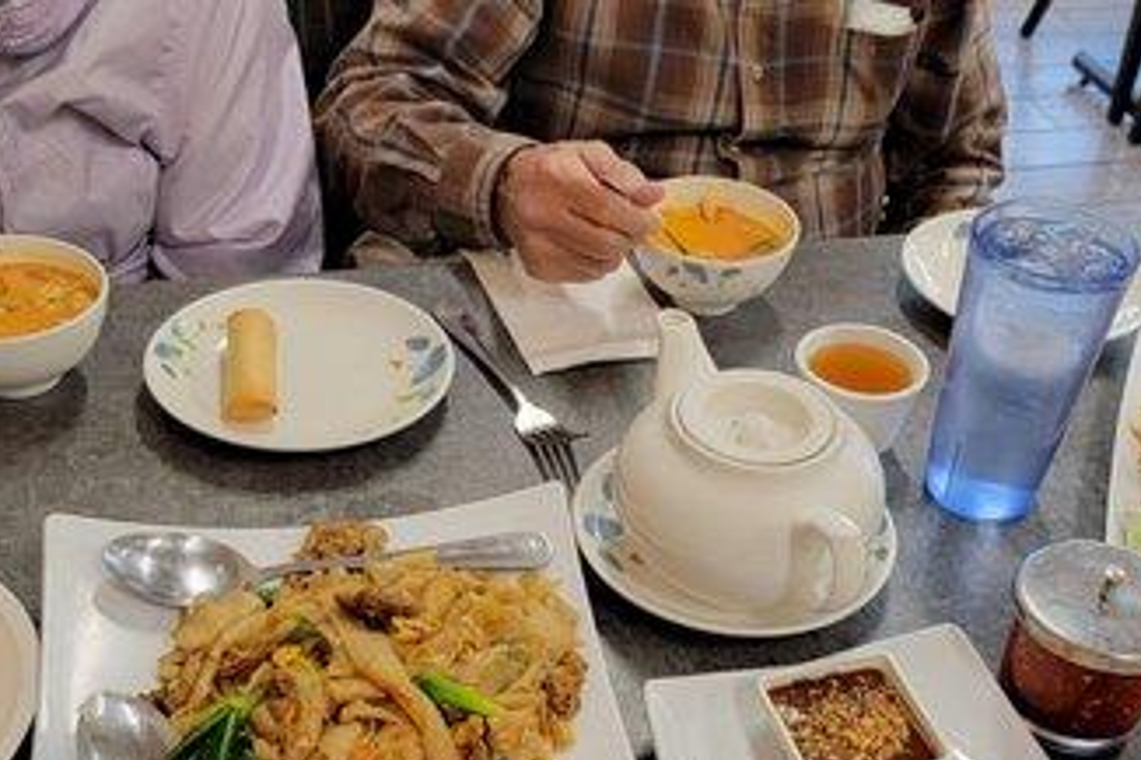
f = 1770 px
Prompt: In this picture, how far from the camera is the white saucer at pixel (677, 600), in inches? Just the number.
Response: 33

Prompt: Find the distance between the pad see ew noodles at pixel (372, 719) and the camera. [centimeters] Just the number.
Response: 73

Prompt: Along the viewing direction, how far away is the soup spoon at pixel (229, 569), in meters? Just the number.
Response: 0.80

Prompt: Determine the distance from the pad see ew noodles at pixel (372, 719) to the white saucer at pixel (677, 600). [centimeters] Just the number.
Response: 17

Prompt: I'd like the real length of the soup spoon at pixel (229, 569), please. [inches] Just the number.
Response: 8

